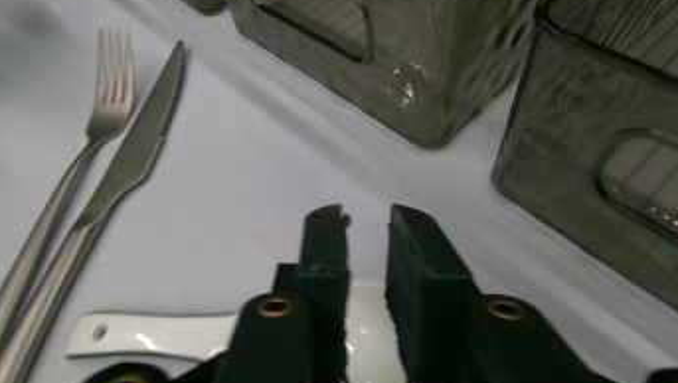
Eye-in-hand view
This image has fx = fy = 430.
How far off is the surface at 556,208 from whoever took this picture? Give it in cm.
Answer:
About 15.5 cm
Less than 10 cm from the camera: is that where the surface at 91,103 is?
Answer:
No
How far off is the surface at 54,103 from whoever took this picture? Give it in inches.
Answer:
About 9.4 in
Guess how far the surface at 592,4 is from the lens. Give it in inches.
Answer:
About 5.6 in
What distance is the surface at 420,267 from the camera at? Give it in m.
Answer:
About 0.076 m
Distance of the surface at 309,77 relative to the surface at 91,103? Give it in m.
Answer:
About 0.124 m
